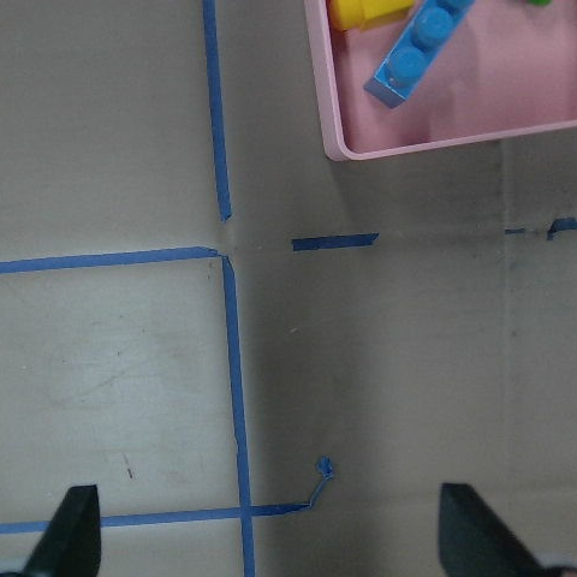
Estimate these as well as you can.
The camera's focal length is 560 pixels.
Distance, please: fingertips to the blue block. About 0.37 metres.
